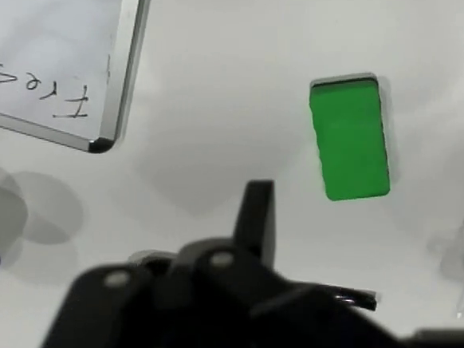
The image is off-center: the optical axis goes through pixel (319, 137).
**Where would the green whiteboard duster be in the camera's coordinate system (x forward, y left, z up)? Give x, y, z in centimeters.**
[46.0, -2.0, 2.3]

